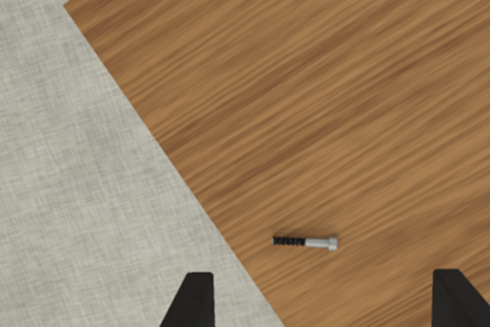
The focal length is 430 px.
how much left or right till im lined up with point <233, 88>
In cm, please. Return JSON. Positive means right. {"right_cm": -5.4}
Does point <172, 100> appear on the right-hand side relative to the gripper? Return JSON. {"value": false}
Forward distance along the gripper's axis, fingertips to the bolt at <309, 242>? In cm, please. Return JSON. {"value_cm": 18.8}
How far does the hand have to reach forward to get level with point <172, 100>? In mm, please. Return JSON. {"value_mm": 195}
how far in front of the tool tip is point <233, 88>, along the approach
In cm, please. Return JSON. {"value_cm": 19.3}
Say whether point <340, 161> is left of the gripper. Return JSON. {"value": false}
